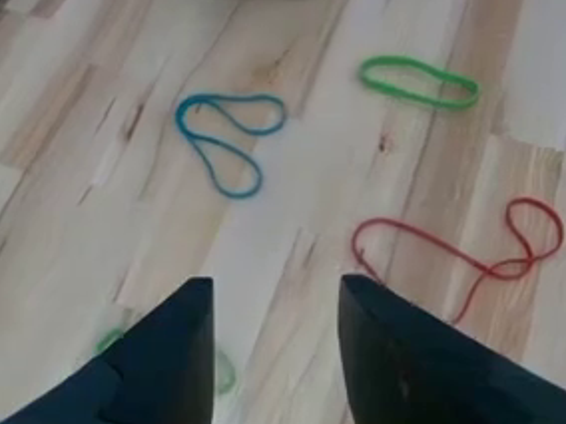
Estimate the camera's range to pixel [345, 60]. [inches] approx. 17.0 inches
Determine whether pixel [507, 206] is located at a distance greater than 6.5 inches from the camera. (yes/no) yes
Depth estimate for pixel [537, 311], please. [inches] approx. 14.1 inches
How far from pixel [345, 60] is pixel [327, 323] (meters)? approx. 0.179 meters
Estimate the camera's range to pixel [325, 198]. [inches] approx. 15.3 inches
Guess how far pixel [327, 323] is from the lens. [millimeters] approx. 354 millimeters
